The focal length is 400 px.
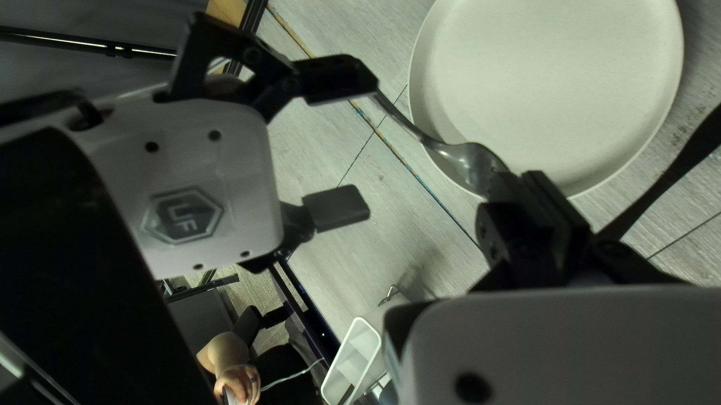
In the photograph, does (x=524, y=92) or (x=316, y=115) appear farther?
(x=316, y=115)

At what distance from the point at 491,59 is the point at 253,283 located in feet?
7.145

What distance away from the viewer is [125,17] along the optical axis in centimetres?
75.7

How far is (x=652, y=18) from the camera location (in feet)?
1.083

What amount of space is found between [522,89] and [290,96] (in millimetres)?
295

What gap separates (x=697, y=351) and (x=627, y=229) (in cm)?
35.4

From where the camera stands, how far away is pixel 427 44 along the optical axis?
0.461 meters

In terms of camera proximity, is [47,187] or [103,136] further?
[103,136]

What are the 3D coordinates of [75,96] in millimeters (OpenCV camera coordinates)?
(-131, -49, 190)

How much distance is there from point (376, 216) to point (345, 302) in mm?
158

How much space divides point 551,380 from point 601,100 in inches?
14.67

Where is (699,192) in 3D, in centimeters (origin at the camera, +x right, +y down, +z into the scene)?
(28.3, -0.7, 33.5)

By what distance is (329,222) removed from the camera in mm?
274

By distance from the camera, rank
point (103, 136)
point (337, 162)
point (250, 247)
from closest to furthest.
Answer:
point (103, 136), point (250, 247), point (337, 162)

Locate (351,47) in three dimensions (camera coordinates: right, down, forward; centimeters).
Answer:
(-0.5, -20.6, 54.6)

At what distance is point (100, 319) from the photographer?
0.366ft

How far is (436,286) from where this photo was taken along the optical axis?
1.710ft

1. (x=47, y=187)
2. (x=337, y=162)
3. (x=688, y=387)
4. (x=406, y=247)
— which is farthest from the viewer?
(x=337, y=162)

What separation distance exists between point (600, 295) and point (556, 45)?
1.208 feet

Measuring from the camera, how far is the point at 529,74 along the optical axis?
40.4 centimetres

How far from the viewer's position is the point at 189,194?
0.201 metres

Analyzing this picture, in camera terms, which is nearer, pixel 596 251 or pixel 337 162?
pixel 596 251

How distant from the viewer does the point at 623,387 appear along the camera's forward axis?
67 mm
